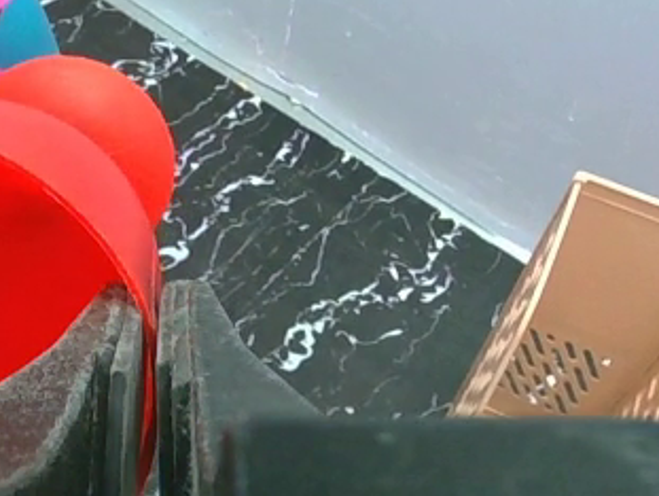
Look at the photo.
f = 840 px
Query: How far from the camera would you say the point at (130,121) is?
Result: It's 27.5 centimeters away.
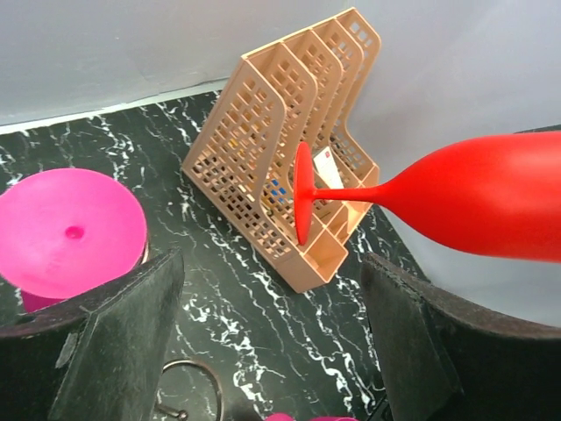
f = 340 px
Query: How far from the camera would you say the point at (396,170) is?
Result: It's 85.5 centimeters away.
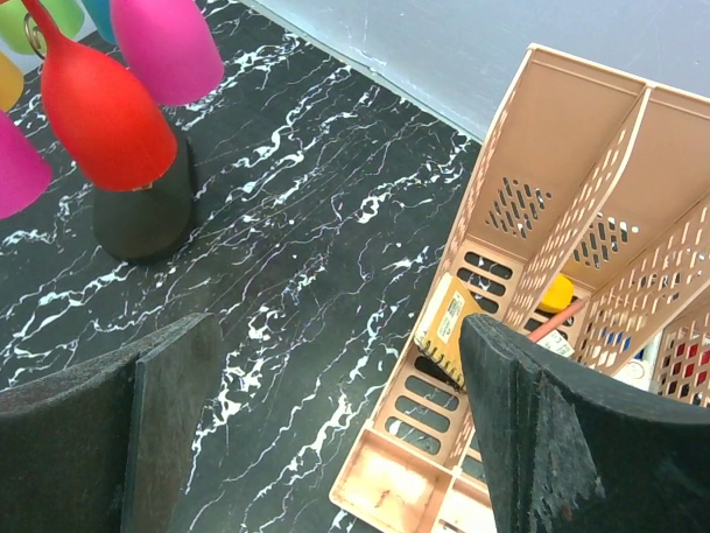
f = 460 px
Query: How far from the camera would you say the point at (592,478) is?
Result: It's 6.9 centimeters away.
